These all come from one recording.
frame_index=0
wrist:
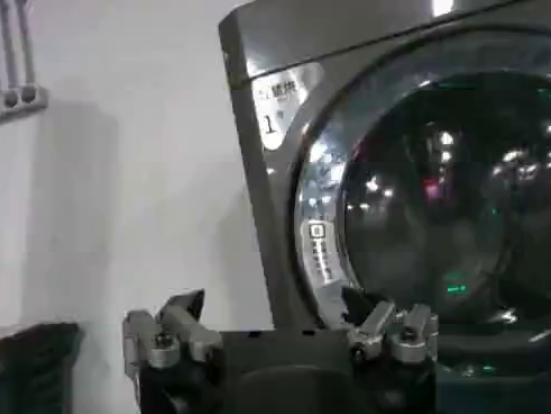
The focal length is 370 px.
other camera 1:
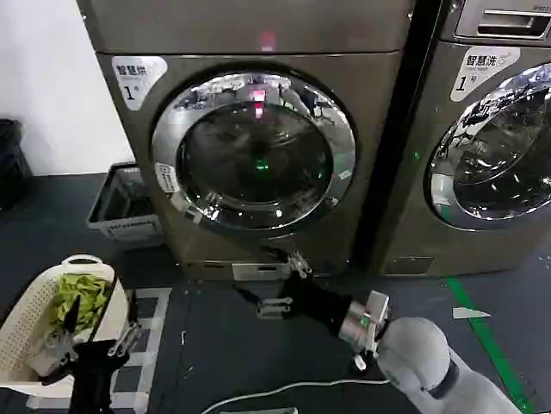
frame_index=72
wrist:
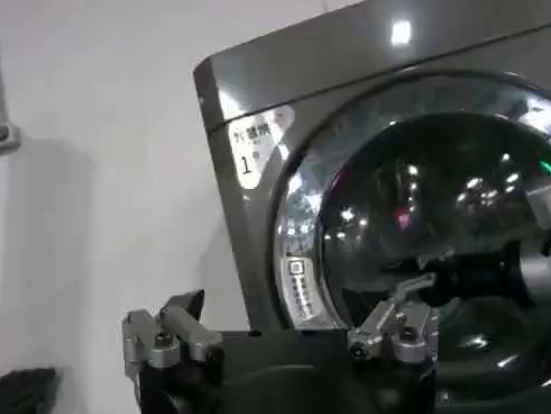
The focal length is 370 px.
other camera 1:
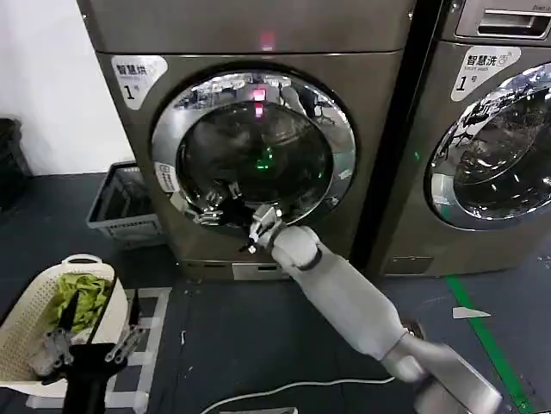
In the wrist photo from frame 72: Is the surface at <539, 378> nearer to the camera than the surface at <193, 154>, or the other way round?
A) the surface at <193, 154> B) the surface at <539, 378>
B) the surface at <539, 378>
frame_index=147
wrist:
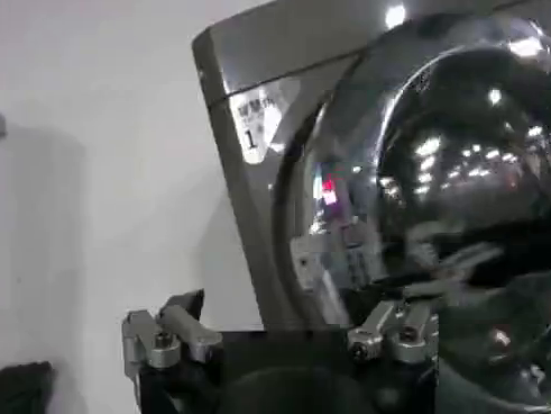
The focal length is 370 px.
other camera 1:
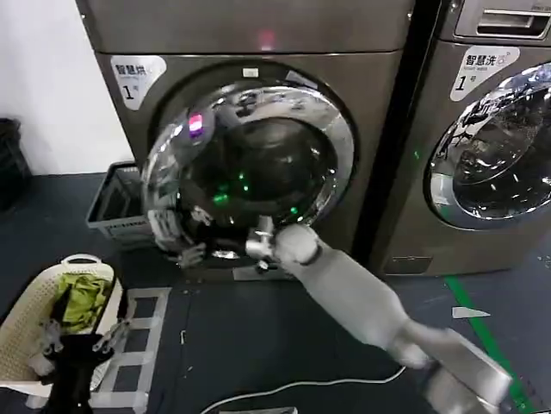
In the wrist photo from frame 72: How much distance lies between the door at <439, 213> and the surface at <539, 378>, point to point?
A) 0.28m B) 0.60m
A) 0.28m
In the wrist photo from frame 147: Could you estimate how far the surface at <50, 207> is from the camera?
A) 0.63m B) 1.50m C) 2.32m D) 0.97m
B) 1.50m
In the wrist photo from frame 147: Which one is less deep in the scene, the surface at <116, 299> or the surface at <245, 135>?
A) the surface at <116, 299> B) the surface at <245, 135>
B) the surface at <245, 135>
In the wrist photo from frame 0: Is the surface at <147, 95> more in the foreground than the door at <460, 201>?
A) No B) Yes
A) No
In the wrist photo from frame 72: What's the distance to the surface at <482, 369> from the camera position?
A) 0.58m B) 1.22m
A) 0.58m
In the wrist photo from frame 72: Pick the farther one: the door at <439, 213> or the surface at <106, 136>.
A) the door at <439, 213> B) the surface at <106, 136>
B) the surface at <106, 136>
